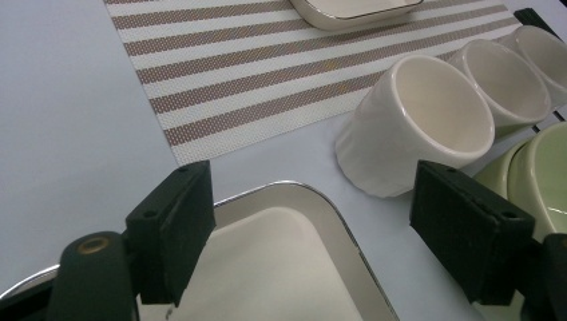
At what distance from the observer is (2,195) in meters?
0.130

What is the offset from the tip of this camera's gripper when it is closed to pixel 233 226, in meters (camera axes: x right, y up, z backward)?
(-0.036, -0.027, -0.037)

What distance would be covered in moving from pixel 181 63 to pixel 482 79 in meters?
0.208

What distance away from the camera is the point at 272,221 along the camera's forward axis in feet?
0.518

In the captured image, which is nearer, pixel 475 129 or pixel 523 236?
pixel 523 236

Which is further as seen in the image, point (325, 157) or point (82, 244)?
point (325, 157)

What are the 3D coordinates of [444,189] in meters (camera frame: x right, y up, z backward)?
(0.047, -0.008, -0.084)

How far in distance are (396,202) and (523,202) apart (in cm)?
7.4

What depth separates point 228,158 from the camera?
0.170 metres

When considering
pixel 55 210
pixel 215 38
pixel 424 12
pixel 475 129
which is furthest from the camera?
pixel 424 12

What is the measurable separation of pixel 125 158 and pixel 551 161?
9.47 inches

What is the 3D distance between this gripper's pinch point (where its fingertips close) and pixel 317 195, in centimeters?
4.0

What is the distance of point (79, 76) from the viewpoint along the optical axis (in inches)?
6.46

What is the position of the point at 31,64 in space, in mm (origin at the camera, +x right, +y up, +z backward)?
(-139, 53, -159)

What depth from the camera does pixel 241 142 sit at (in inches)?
6.98

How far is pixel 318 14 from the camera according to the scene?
9.00 inches

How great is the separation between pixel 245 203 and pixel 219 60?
107 mm

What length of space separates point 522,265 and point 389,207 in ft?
0.406

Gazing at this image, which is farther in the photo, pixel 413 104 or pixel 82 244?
pixel 413 104

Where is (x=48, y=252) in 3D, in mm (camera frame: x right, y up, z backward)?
(-103, -40, -126)

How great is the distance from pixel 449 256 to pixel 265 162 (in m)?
0.114

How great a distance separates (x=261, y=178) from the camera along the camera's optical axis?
17.1 cm

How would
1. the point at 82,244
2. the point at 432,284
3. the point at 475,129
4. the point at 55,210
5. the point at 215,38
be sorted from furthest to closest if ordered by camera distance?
the point at 215,38 → the point at 432,284 → the point at 475,129 → the point at 55,210 → the point at 82,244

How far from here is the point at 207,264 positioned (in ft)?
0.463

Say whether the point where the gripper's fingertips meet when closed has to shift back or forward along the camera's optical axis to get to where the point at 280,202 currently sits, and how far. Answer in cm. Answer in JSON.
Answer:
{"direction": "forward", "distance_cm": 4.4}

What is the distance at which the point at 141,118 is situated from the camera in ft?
0.540

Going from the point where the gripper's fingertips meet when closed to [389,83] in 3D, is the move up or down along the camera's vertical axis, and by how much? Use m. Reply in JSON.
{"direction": "up", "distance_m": 0.045}
